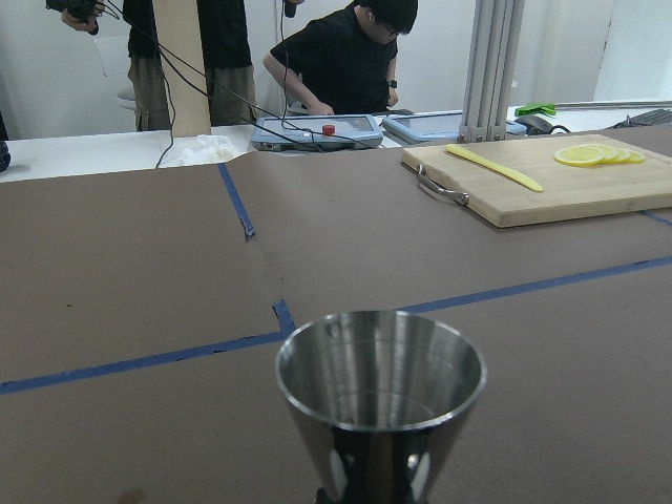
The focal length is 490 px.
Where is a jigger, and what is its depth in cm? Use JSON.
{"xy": [381, 387], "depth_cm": 20.8}
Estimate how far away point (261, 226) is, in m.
0.478
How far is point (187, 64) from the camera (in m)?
1.140
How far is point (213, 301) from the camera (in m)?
0.358
